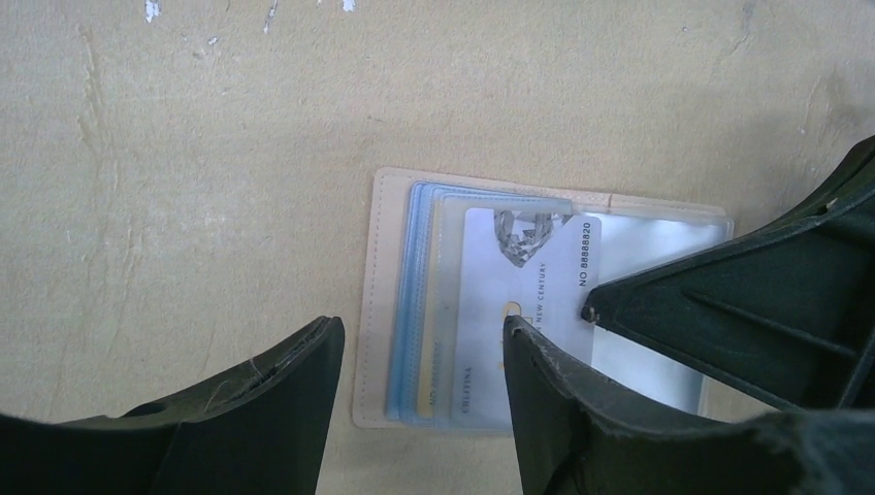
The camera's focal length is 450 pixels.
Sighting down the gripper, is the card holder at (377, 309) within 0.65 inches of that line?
No.
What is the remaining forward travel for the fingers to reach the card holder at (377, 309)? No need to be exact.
The card holder at (377, 309): 1 inch.
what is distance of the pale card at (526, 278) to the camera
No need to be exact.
7 inches.
